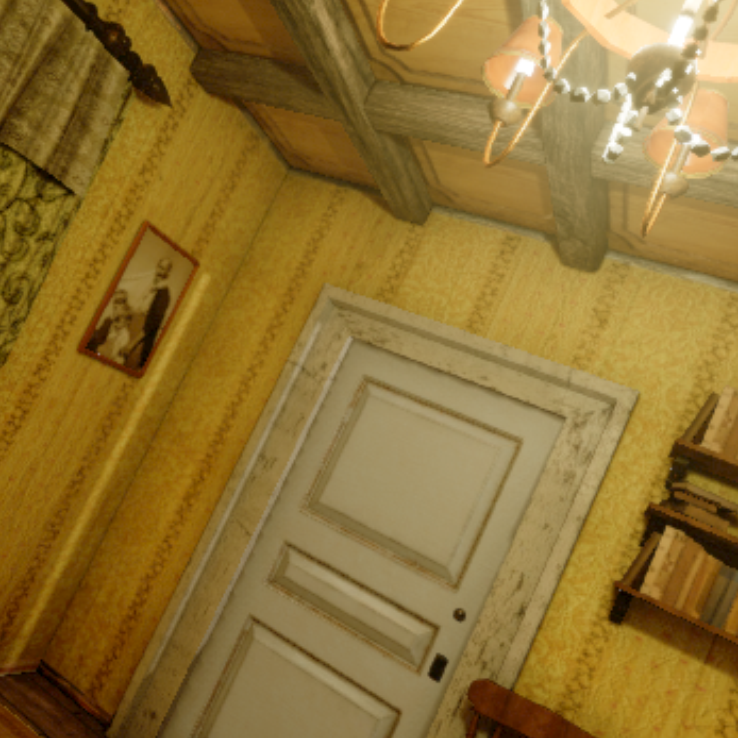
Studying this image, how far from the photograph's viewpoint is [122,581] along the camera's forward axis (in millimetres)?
3303

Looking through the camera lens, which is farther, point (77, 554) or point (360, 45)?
point (77, 554)

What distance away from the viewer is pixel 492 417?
3.00m

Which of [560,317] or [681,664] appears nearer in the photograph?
[681,664]

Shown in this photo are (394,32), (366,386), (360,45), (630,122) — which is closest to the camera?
(630,122)

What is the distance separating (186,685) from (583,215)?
2.67 metres

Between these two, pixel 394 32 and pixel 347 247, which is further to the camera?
pixel 347 247

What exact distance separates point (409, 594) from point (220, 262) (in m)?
1.88

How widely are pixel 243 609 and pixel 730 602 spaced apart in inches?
78.8

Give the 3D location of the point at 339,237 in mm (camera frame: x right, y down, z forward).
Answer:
(-156, -664, 3489)

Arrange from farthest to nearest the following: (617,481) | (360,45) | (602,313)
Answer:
(602,313) > (617,481) > (360,45)

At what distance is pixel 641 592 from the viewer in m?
2.35

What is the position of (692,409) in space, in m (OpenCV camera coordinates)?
(1.26, 0.16, 2.70)

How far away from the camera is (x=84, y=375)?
296 centimetres

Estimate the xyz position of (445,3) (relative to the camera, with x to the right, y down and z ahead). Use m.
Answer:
(0.22, -1.06, 2.03)

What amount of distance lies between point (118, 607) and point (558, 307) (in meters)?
2.53

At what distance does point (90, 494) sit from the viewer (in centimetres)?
323

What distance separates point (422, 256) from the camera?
3.30 m

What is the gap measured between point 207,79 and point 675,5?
1.91m

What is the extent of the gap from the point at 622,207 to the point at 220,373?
2023 millimetres

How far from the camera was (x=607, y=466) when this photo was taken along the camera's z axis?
2.71 m

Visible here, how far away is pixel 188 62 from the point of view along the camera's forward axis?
2.90 metres

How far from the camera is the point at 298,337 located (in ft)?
10.9
